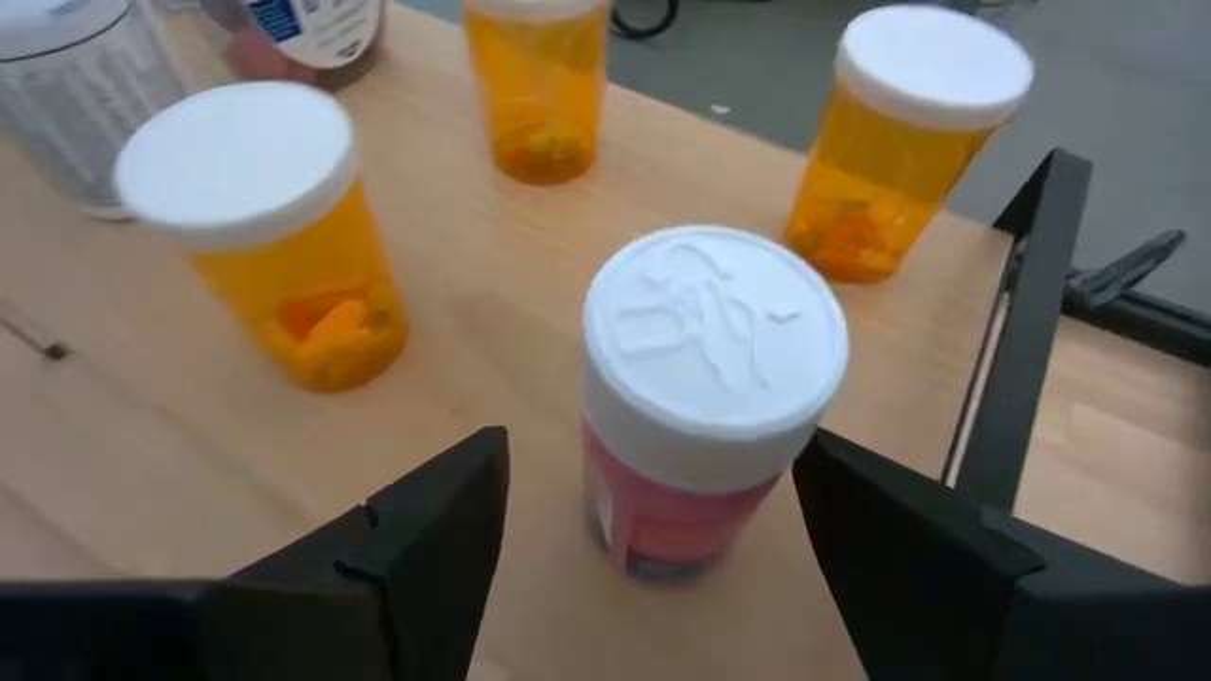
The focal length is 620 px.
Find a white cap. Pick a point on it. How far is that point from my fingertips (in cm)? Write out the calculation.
Where the fingertips would meet: at (659, 449), depth ~ 10.9 cm
White cap: at (716, 341), depth ~ 8.4 cm
Forward = object depth - fingertip depth = 8.4 - 10.9 = -2.5 cm
Right of the fingertips ~ 0.5 cm
Down from the fingertips ~ -1.9 cm
Distance = sqrt(forward**2 + right**2 + down**2) = sqrt((-2.5)**2 + 0.5**2 + (-1.9)**2) = 3.2 cm
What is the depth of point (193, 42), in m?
0.266
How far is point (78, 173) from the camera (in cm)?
18.0
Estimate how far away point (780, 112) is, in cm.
181.0
